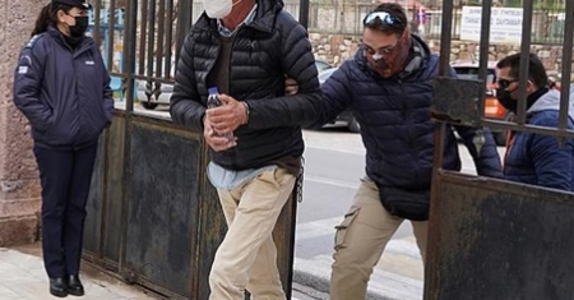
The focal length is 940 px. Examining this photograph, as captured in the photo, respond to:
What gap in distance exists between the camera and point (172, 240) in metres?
5.89

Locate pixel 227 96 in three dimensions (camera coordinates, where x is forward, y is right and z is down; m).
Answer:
(4.24, -0.27, -0.24)

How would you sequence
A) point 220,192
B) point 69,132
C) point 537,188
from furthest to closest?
point 69,132
point 220,192
point 537,188

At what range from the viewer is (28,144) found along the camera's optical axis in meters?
7.26

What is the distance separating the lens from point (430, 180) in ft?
14.9

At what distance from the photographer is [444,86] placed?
4.21m

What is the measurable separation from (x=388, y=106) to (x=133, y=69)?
231 cm

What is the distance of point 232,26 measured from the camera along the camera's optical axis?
14.4 ft

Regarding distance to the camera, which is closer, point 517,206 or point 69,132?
point 517,206

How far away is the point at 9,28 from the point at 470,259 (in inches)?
172

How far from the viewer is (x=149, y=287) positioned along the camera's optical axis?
6116 millimetres

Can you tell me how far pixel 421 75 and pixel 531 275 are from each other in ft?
3.96

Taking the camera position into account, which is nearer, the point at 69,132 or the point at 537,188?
the point at 537,188

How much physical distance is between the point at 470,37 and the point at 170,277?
246 centimetres

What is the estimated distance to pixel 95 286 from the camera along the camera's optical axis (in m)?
6.27

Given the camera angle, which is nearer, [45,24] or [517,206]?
[517,206]

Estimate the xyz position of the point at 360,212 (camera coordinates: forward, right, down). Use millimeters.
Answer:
(4811, 374, 319)

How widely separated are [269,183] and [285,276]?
1000 millimetres

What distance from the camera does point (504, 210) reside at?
13.0ft

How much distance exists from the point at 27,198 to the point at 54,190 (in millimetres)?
1553

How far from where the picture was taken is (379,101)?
466 centimetres

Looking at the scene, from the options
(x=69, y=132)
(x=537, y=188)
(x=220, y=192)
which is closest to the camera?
(x=537, y=188)

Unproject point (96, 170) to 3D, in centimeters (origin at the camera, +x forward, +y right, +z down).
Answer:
(666, -136, 15)
